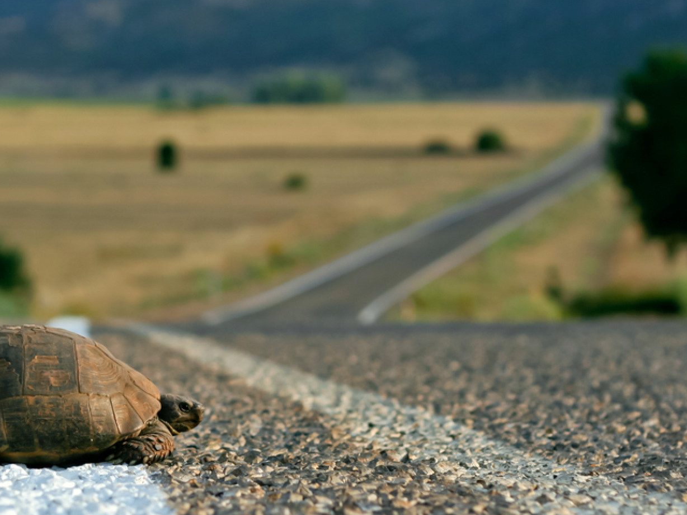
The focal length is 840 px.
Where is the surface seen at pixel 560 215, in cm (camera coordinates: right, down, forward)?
(1287, -249, 5119)

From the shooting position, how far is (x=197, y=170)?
73279 mm

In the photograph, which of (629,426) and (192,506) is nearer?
(192,506)

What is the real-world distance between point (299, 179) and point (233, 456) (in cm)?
5747

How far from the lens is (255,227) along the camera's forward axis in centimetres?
4568

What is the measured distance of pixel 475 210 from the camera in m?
53.6

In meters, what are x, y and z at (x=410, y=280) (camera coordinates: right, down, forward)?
(2.63, 0.93, 33.68)

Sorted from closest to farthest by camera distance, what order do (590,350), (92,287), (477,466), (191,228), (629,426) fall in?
(477,466), (629,426), (590,350), (92,287), (191,228)

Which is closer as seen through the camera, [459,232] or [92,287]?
[92,287]

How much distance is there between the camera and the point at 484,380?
9549 mm

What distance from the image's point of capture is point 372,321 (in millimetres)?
26199

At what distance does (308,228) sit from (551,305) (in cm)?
2219

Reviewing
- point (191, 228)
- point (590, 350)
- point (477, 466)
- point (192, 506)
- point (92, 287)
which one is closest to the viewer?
point (192, 506)

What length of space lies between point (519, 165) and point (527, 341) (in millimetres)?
69678

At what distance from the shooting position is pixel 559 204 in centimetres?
5494

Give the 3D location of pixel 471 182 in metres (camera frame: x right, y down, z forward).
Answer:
(10.39, -6.17, 69.77)

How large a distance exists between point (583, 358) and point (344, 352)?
10.8 feet

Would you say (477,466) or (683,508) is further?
(477,466)

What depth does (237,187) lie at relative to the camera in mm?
62486

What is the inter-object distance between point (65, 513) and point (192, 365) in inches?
254

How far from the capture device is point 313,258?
3885cm

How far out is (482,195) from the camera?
61.1m

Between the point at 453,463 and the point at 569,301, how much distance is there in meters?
25.5
